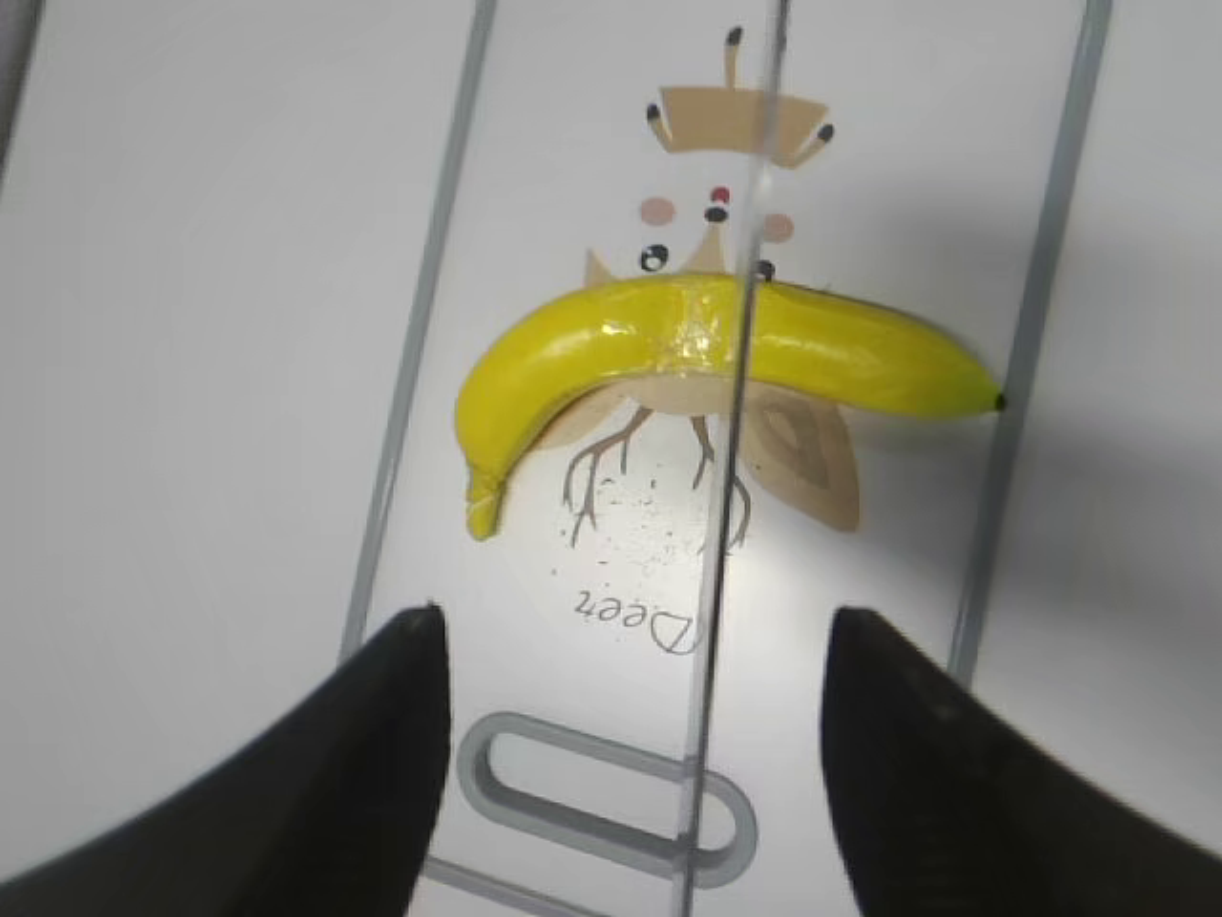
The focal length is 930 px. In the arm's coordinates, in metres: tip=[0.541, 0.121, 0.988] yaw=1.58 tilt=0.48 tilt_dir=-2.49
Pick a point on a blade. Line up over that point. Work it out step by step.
Blade: at (720, 530)
Going straight down, the gripper lands at: (806, 539)
Offset right in the image ≈ -0.030 m
Offset up in the image ≈ 0.002 m
Image right, in the arm's axes = (cos(yaw), sin(yaw)) = (cos(1.58), sin(1.58)) = (-0.009, 1.000)
Image up, in the arm's axes = (-sin(yaw), cos(yaw)) = (-1.000, -0.009)
Move = offset right · image right + offset up · image up = -0.030 · (-0.009, 1.000) + 0.002 · (-1.000, -0.009) = (-0.002, -0.030) m
Goal = tip + move = (0.541, 0.121) + (-0.002, -0.030) = (0.539, 0.091) m
Length of the move = √((-0.002)² + (-0.030)²) = 0.030 m
Lined up to begin with (within 0.02 m)? 0.030 ≥ 0.02, so no
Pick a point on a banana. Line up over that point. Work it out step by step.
Banana: at (575, 352)
Going straight down, the gripper lands at: (806, 539)
Offset right in the image ≈ -0.072 m
Offset up in the image ≈ 0.062 m
Image right, in the arm's axes = (cos(yaw), sin(yaw)) = (cos(1.58), sin(1.58)) = (-0.009, 1.000)
Image up, in the arm's axes = (-sin(yaw), cos(yaw)) = (-1.000, -0.009)
Move = offset right · image right + offset up · image up = -0.072 · (-0.009, 1.000) + 0.062 · (-1.000, -0.009) = (-0.061, -0.073) m
Goal = tip + move = (0.541, 0.121) + (-0.061, -0.073) = (0.480, 0.048) m
Length of the move = √((-0.061)² + (-0.073)²) = 0.095 m
Lined up to begin with (within 0.02 m)? 0.095 ≥ 0.02, so no
